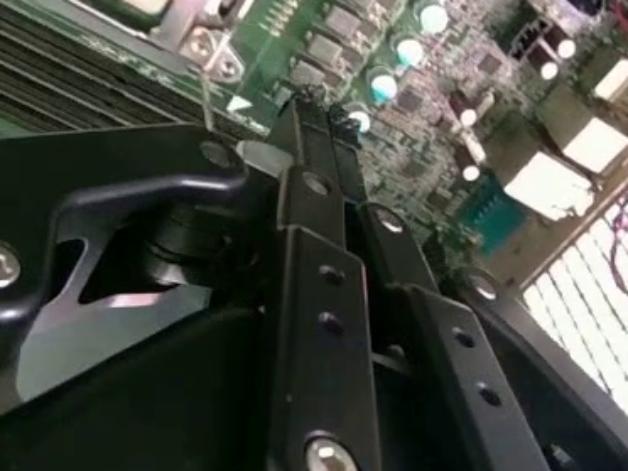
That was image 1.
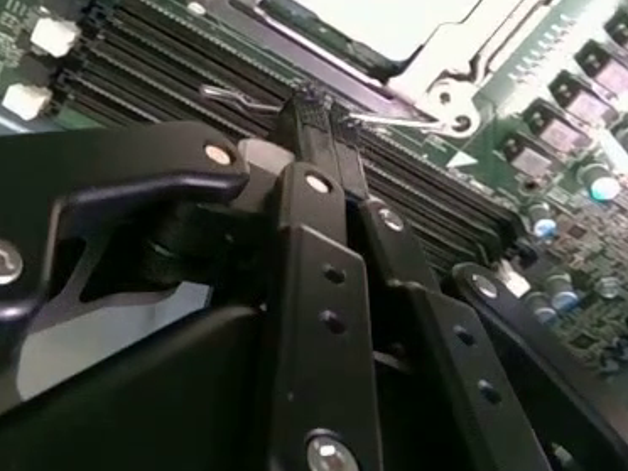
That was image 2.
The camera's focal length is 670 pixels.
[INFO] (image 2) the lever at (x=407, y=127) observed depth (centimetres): 19.0
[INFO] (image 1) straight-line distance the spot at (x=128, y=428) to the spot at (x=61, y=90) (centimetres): 17.8
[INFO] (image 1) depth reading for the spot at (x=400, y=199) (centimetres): 25.0
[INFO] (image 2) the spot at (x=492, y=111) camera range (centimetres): 18.9
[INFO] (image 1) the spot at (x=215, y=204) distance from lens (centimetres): 10.7
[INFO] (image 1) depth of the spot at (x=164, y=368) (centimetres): 7.3
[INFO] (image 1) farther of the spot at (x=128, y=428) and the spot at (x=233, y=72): spot at (x=233, y=72)
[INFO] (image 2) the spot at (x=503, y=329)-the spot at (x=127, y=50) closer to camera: spot at (x=503, y=329)
